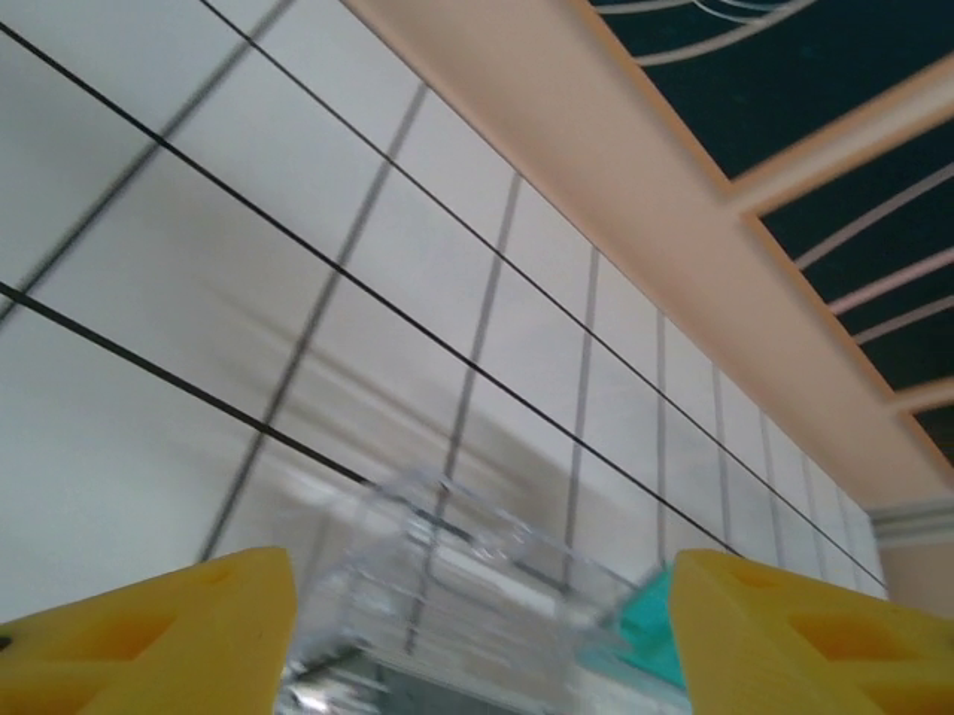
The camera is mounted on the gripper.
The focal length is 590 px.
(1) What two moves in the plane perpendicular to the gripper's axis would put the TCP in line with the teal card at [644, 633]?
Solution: 2.6 in right and 5.1 in down.
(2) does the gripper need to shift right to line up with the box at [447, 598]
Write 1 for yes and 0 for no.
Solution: 0
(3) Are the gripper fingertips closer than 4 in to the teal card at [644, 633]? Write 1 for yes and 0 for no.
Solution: 0
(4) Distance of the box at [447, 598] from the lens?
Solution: 11.3 in.
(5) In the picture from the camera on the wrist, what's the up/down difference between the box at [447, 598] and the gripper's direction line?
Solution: 6.2 in down.
